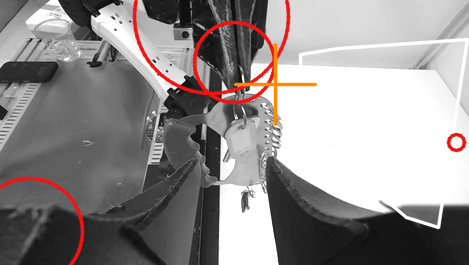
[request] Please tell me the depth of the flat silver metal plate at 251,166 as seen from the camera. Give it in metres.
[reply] 0.172 metres
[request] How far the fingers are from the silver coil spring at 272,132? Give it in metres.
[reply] 0.035 metres
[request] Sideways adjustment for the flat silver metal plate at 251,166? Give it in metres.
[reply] right 0.014 metres
